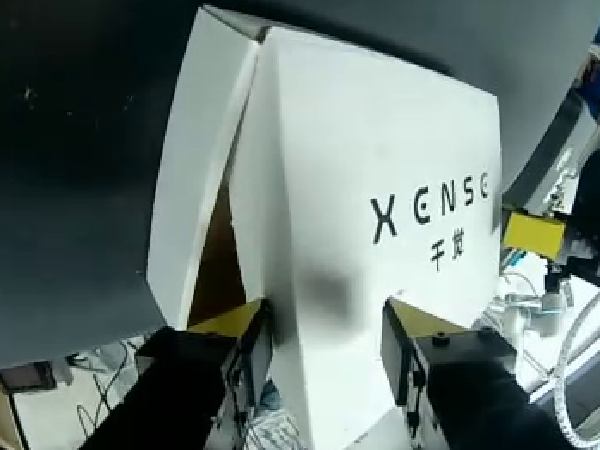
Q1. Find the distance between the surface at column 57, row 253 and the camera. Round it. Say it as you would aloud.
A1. fourteen centimetres

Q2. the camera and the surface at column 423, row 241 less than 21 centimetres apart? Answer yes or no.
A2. yes

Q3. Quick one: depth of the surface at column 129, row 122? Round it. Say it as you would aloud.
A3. twelve centimetres

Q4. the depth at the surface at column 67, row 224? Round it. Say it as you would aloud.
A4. thirteen centimetres

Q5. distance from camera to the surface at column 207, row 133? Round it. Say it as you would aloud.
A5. eleven centimetres

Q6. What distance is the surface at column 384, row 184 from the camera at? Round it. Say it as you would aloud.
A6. twelve centimetres

